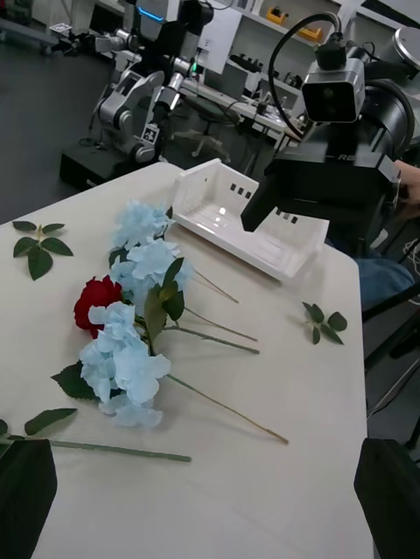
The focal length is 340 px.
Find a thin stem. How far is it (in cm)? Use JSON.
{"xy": [194, 313], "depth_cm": 62.2}
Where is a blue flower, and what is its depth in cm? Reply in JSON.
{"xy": [136, 222], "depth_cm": 62.1}
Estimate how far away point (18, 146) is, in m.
2.490
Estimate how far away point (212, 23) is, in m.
2.540
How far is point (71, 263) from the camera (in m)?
0.607
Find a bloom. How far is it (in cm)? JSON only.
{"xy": [104, 292], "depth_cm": 47.4}
